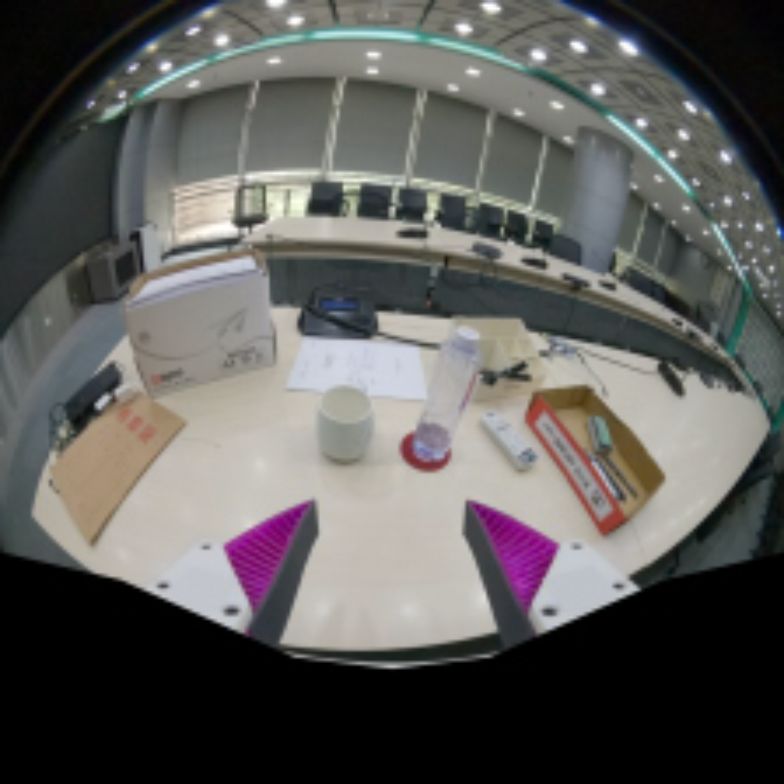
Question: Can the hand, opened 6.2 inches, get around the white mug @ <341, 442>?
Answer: Yes.

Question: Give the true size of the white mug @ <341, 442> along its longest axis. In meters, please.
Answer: 0.117 meters, roughly.

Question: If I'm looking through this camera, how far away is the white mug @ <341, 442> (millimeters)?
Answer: Approximately 447 millimeters.

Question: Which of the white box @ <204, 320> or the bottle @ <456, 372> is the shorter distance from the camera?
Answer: Pretty sure it's the bottle.

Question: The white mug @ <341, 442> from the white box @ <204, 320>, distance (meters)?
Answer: Estimated: 0.354 meters.

